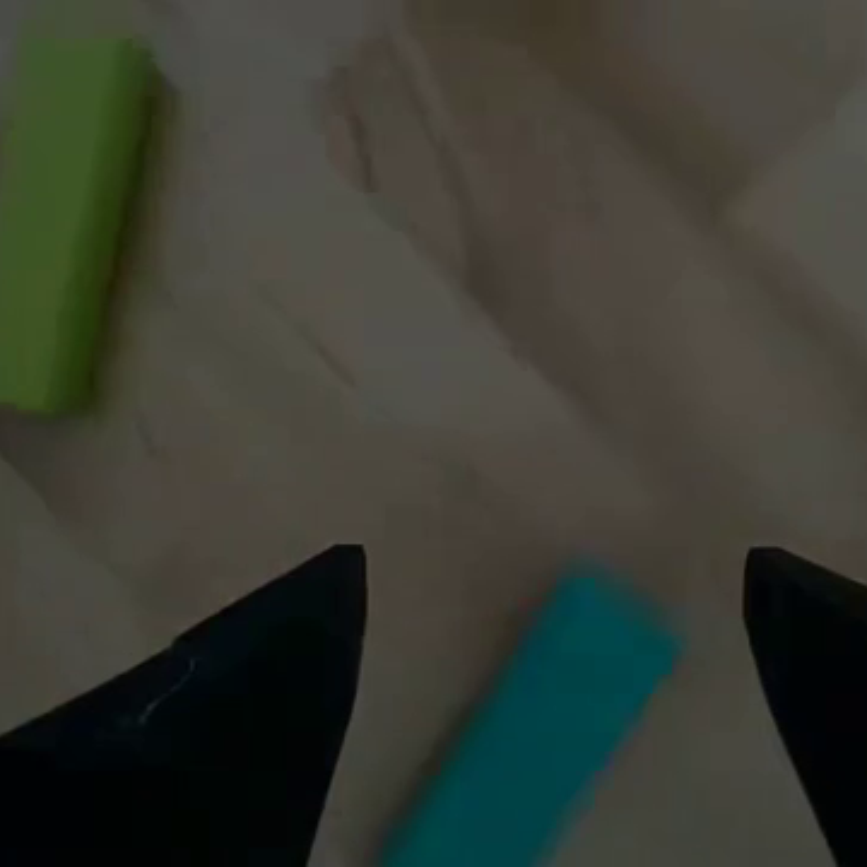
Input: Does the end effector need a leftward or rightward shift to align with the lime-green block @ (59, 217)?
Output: left
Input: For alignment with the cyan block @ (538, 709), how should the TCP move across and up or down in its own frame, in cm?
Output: left 0.1 cm / down 4.3 cm
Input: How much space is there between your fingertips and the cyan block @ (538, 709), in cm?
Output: 4.9 cm
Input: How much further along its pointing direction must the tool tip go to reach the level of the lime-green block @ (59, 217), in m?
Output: 0.062 m
